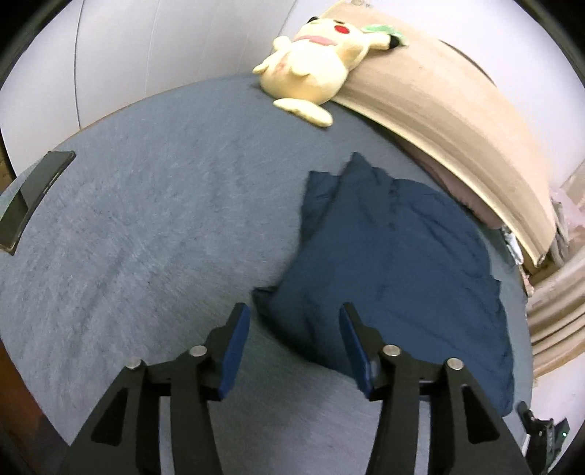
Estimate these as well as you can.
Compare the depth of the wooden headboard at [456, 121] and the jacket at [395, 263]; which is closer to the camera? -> the jacket
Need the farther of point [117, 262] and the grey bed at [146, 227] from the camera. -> the grey bed at [146, 227]
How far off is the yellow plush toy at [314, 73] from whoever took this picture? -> ~28.2 centimeters
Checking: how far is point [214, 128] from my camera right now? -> ~23.8 centimeters
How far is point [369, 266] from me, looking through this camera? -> ~18.4 centimeters
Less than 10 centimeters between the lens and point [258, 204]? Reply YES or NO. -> NO
